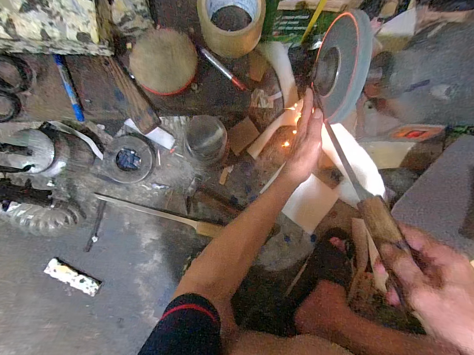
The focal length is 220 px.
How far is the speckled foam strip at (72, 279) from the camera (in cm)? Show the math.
Edges: (47, 263), (98, 291)
Actual size ≈ 13.8 cm
Apparent size = √((98 − 47)² + (291 − 263)²) = 58 px
Distance = focal length × actual size ÷ apparent size = 220 × 13.8 ÷ 58 = 52.3 cm
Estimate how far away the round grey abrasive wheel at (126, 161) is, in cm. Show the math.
Edges: (102, 159), (156, 159)
Actual size ≈ 12.7 cm
Apparent size = 156 − 102 = 54 px
Distance = focal length × actual size ÷ apparent size = 220 × 12.7 ÷ 54 = 51.7 cm
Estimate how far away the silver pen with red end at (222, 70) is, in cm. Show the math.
Edges: (196, 45), (245, 90)
Actual size ≈ 11.0 cm
Apparent size = √((245 − 196)² + (90 − 45)²) = 67 px
Distance = focal length × actual size ÷ apparent size = 220 × 11.0 ÷ 67 = 36.1 cm
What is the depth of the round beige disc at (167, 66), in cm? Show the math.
Edges: (129, 61), (197, 61)
Actual size ≈ 10.8 cm
Apparent size = 197 − 129 = 68 px
Distance = focal length × actual size ÷ apparent size = 220 × 10.8 ÷ 68 = 34.9 cm
